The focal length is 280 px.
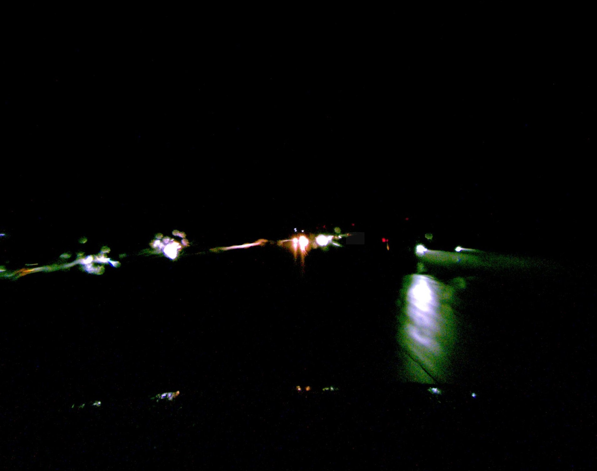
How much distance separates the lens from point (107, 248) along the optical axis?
33364 millimetres

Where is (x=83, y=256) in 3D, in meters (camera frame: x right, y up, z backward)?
(-21.69, -2.15, -27.84)

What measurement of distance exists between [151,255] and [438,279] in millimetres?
28226

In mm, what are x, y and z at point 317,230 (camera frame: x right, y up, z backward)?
(271, 66, -4125)

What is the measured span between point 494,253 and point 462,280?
229 inches

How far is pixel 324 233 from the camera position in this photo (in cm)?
422

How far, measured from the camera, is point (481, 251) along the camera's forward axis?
1603 centimetres

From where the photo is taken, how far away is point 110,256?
27.0 metres

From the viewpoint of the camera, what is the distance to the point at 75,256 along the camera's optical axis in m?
26.0

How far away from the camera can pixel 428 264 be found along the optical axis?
49.8 feet

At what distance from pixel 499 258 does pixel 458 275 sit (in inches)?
175

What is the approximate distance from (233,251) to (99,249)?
16.1 m

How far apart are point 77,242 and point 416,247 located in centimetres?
3009

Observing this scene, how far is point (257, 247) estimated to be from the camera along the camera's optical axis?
41.6 meters

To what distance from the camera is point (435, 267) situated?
15.0 m

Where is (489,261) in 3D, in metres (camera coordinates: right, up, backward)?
(9.97, -1.36, -15.26)

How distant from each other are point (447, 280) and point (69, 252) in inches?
1194

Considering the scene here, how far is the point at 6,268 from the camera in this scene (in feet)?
59.1
